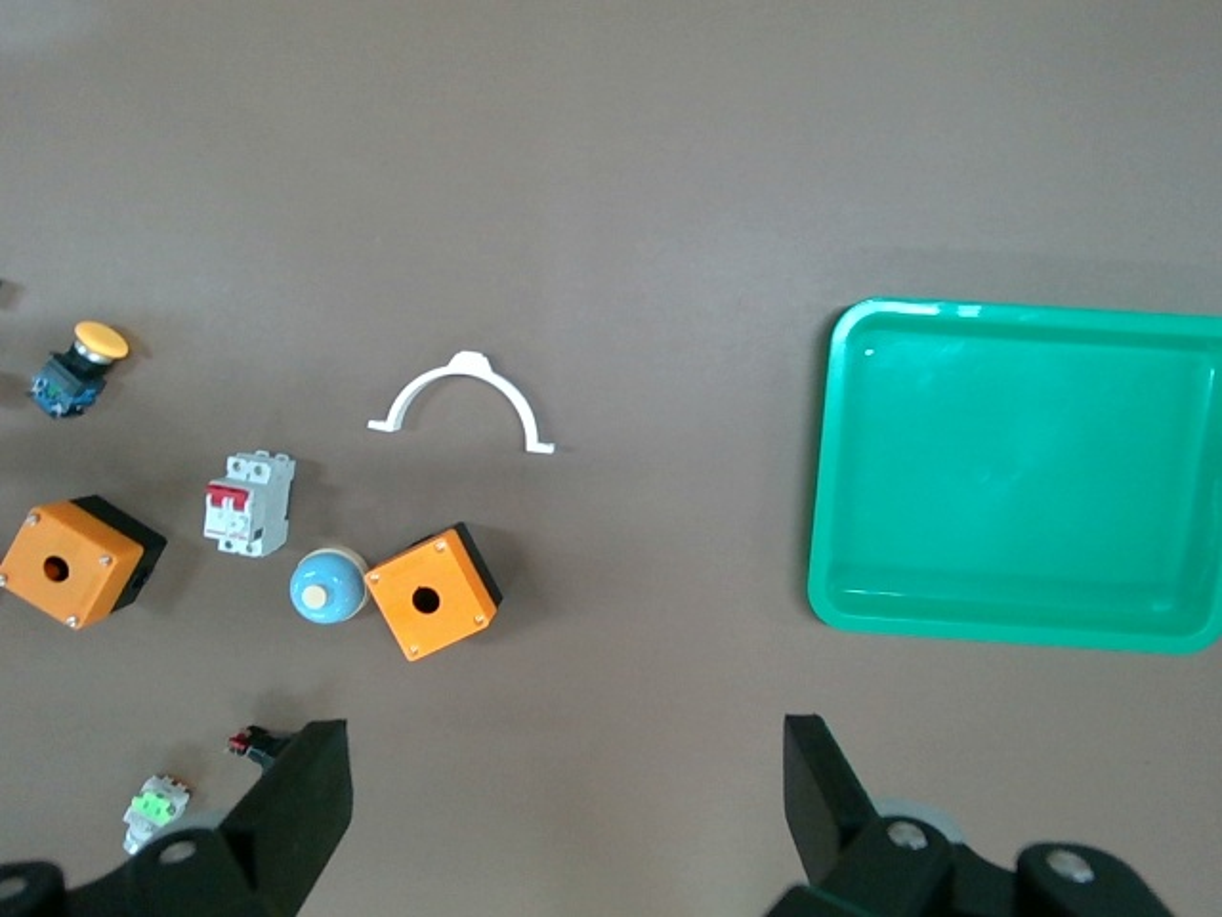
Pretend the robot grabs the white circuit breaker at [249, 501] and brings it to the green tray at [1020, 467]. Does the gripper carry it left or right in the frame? right
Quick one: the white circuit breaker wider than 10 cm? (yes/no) No.
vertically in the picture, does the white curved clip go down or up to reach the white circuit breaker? down
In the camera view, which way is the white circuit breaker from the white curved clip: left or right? left
